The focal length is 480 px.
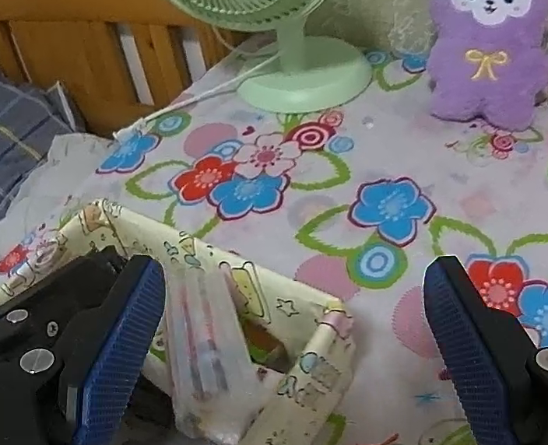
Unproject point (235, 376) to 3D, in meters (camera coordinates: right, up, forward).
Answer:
(-0.019, -0.076, 0.229)

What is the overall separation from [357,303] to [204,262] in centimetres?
12.9

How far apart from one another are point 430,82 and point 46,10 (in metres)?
0.81

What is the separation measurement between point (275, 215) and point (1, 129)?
76.4 centimetres

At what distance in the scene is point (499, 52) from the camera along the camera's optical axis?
0.43 metres

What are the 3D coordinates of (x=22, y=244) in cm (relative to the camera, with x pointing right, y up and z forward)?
(-26.2, -3.2, 45.3)

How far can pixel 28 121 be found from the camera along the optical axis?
925 millimetres

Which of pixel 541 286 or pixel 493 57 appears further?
pixel 493 57

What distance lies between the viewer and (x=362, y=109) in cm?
53.5

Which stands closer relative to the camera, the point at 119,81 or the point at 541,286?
the point at 541,286

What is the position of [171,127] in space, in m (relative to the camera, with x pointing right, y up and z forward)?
(-0.125, 0.113, 0.564)

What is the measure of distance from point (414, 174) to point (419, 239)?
8.3 centimetres

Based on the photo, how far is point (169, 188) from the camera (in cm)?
48.6

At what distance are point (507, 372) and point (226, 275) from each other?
0.22 m

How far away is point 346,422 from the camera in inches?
11.65

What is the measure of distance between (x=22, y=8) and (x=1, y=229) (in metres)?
0.61

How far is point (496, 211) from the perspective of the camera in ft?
1.31

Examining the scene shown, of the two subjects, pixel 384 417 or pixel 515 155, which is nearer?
pixel 384 417

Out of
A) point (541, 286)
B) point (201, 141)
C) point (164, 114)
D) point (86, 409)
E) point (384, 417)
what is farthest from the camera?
point (164, 114)

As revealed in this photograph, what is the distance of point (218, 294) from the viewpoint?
26.7 centimetres

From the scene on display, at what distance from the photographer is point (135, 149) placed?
0.54 metres

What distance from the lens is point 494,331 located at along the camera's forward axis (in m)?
0.09

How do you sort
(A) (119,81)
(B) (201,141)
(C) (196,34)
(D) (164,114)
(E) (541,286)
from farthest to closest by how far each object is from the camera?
(A) (119,81) > (C) (196,34) > (D) (164,114) > (B) (201,141) > (E) (541,286)
